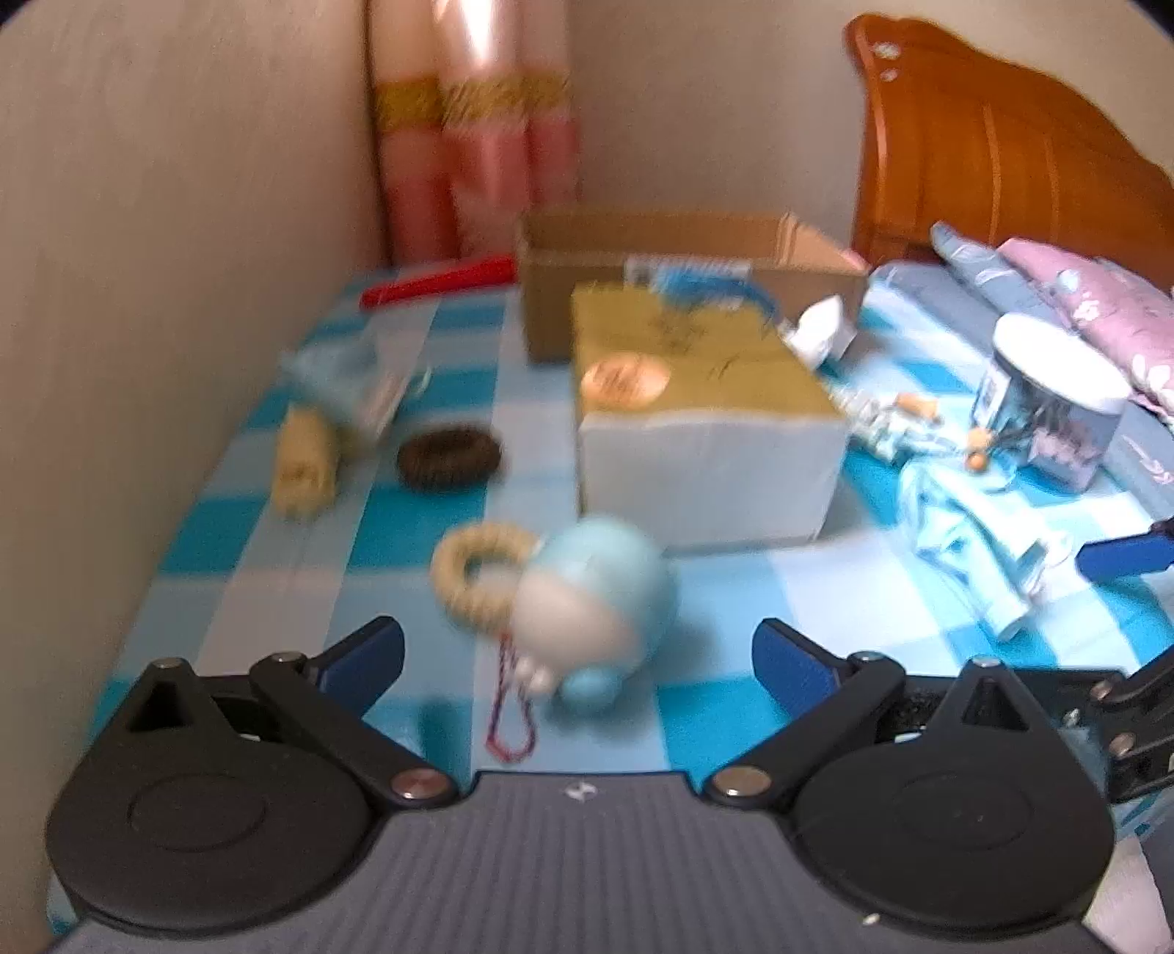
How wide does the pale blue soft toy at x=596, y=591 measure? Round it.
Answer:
6 cm.
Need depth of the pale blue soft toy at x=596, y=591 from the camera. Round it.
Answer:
14 cm.
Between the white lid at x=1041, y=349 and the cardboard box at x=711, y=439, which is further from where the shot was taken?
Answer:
The white lid.
